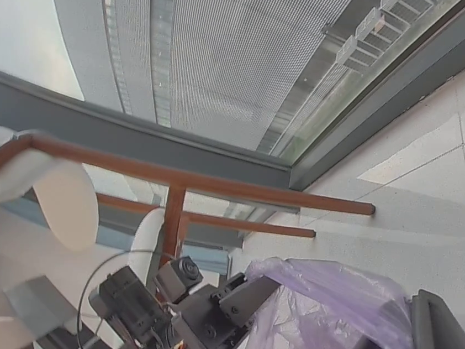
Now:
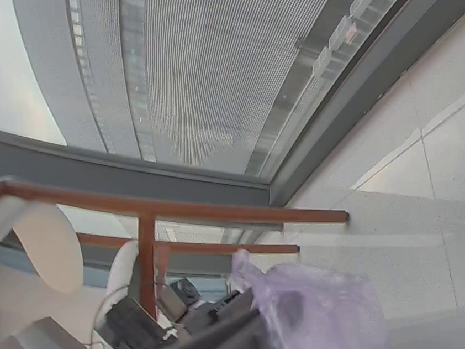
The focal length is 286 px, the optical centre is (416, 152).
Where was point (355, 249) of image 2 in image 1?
[377, 242]
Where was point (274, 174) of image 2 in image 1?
[298, 158]
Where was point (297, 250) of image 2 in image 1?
[313, 235]
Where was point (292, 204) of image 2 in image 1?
[313, 189]
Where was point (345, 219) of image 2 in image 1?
[371, 212]
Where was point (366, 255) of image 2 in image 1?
[390, 250]
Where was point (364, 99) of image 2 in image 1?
[405, 99]
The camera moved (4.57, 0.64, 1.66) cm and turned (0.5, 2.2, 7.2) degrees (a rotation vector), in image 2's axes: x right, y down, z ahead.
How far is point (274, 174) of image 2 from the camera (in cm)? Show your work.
In image 1: (298, 158)
Lens distortion: too large to triangulate
Depth by eye ≈ 92.3 cm
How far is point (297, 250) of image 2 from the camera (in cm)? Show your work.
In image 1: (313, 235)
Lens distortion: too large to triangulate
Depth by eye ≈ 80.2 cm
